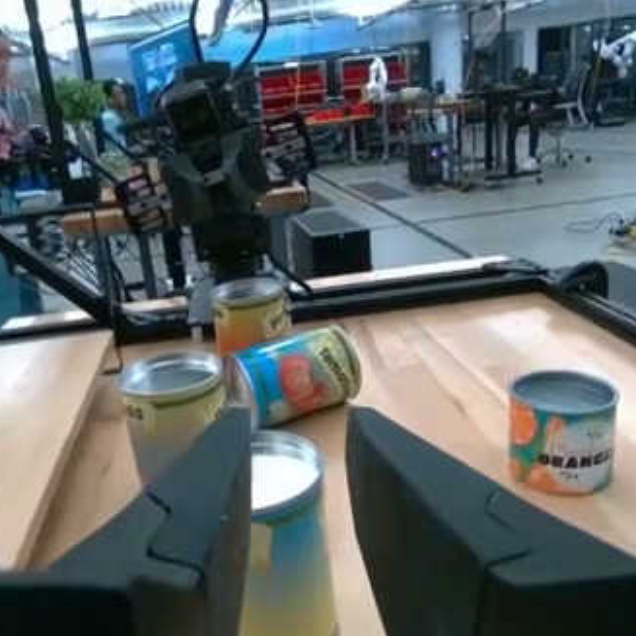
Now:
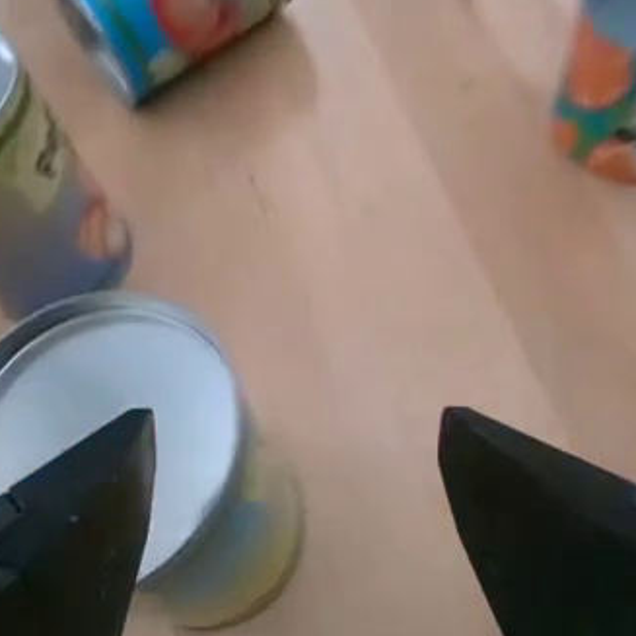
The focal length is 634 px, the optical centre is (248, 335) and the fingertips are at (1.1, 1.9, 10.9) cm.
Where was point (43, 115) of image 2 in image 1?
[224, 394]
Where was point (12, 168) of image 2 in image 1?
[206, 408]
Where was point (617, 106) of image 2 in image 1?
[535, 440]
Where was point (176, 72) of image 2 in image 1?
[283, 416]
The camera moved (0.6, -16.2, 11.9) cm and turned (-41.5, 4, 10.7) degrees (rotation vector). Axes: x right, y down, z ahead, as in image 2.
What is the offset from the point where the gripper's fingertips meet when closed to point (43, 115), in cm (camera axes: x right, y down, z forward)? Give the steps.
Same point in image 1: (224, 394)
Lens distortion: small
Without the rotation = (224, 394) rotated by (41.5, -4, -10.7) degrees = (129, -116)
Shift in y = -116 - 115 = -231 px
Pixels from centre = -116 - 335 = -451 px
Depth = (focal length × move down - pixels from centre × move ahead) / shift = (634 × (-16.2) - (-451) × 11.9) / (-231) = (-10270.8 - (-5366.9)) / (-231) = -4903.9 / (-231) = 21.2 cm
Right of the camera = (x - centre x) × depth / focal length = (43 - 248) × 21.2 / 634 = -6.9 cm
Down from the camera = (y - centre y) × depth / focal length = (115 - 335) × 21.2 / 634 = -7.4 cm
Offset = (right, down, depth) - fingertips = (-6.9, -7.4, 21.2) - (1.1, 1.9, 10.9) = (-8.0, -9.3, 10.3) cm
If I closed now, would that point be between the fingertips? no
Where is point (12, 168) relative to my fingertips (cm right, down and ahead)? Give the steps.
Same point in image 1: (206, 408)
Lens distortion: small
Without the rotation = (206, 408) rotated by (41.5, -4, -10.7) degrees = (112, -92)
Shift in y = -92 - 168 = -260 px
Pixels from centre = -92 - 335 = -427 px
Depth = (focal length × move down - pixels from centre × move ahead) / shift = (634 × (-16.2) - (-427) × 11.9) / (-260) = (-10270.8 - (-5081.3)) / (-260) = -5189.5 / (-260) = 20.0 cm
Right of the camera = (x - centre x) × depth / focal length = (12 - 248) × 20.0 / 634 = -7.4 cm
Down from the camera = (y - centre y) × depth / focal length = (168 - 335) × 20.0 / 634 = -5.3 cm
Offset = (right, down, depth) - fingertips = (-7.4, -5.3, 20.0) - (1.1, 1.9, 10.9) = (-8.5, -7.2, 9.1) cm
If I closed now, would that point be between the fingertips? no
